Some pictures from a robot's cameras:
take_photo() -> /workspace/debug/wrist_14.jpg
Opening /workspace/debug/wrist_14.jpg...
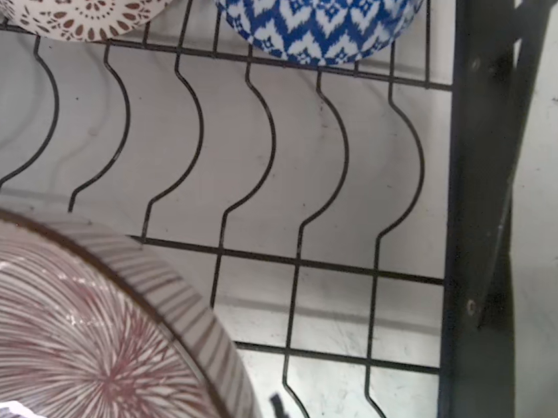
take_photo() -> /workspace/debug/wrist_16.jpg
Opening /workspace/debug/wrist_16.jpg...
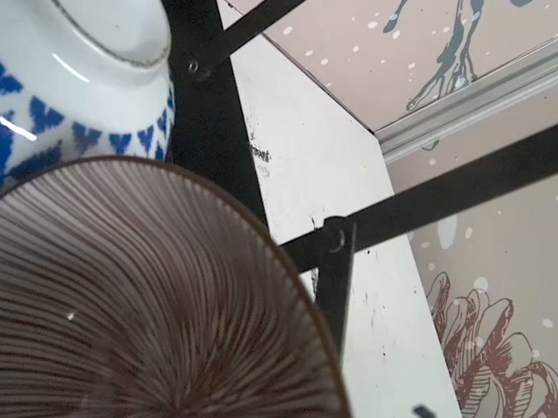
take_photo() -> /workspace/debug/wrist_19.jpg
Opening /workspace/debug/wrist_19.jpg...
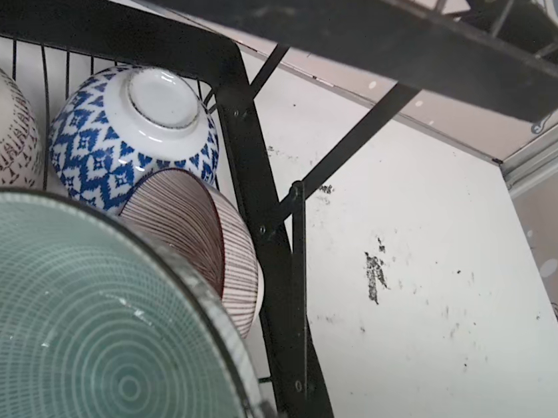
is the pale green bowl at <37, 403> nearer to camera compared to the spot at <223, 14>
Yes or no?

no

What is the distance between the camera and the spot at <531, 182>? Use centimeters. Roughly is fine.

roughly 70cm

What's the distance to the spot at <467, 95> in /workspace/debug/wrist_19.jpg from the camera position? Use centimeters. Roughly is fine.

roughly 13cm

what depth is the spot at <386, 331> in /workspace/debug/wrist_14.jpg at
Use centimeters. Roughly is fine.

roughly 22cm

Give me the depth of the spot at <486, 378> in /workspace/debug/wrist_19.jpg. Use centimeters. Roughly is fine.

roughly 44cm

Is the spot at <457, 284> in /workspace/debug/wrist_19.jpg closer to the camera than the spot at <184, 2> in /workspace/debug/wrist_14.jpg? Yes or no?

no

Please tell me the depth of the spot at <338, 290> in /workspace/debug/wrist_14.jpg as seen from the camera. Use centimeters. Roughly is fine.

roughly 22cm

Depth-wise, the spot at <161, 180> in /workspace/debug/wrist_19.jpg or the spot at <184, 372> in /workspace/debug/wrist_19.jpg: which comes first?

the spot at <184, 372> in /workspace/debug/wrist_19.jpg

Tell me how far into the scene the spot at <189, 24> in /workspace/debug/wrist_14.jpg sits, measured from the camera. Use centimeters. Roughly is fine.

roughly 24cm

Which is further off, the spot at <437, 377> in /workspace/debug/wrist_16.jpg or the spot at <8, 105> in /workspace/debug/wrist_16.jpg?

the spot at <437, 377> in /workspace/debug/wrist_16.jpg

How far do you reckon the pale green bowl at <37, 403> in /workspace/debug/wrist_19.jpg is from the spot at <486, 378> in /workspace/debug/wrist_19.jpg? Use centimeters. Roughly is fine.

roughly 42cm

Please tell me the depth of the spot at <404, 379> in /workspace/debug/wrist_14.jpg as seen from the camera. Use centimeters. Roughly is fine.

roughly 22cm

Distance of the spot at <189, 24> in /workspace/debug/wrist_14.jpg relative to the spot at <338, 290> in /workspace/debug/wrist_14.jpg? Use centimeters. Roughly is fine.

roughly 15cm

